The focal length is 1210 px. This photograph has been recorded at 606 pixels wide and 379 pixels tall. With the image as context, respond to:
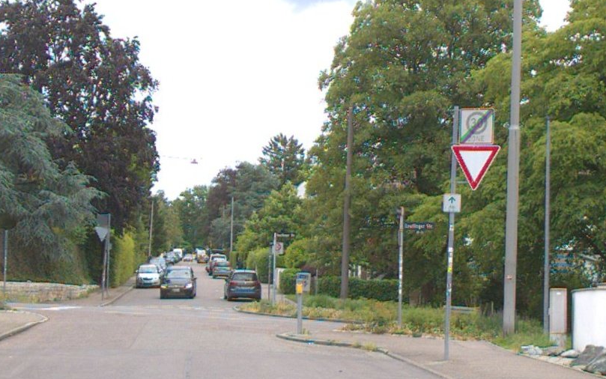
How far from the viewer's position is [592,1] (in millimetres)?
47246

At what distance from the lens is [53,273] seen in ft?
194

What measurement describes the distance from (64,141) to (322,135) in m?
16.8

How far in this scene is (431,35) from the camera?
185ft

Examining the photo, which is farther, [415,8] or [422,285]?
[415,8]

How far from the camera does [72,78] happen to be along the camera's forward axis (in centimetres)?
6987

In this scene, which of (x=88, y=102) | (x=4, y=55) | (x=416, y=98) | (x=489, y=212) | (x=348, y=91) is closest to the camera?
(x=489, y=212)

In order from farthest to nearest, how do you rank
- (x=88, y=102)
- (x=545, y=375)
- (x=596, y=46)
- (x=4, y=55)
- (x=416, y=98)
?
(x=4, y=55) > (x=88, y=102) > (x=416, y=98) > (x=596, y=46) > (x=545, y=375)

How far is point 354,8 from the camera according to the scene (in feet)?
192

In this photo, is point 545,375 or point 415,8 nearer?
point 545,375

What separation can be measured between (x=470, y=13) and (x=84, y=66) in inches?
1027

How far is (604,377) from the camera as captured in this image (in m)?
17.8

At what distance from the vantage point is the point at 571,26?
46490 millimetres

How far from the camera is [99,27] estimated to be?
7497 cm

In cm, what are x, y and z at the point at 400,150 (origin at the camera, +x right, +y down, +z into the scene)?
(463, -176, 5778)

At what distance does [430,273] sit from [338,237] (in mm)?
5335

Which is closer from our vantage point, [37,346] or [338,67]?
[37,346]

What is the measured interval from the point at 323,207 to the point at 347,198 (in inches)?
159

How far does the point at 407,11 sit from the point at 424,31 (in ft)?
10.8

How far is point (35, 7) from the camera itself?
244 ft

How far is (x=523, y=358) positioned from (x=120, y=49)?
5541 cm

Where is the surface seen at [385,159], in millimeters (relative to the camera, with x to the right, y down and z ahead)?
(3868, -1353, 56703)

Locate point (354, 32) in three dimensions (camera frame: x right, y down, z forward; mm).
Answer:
(2515, -7290, 59591)
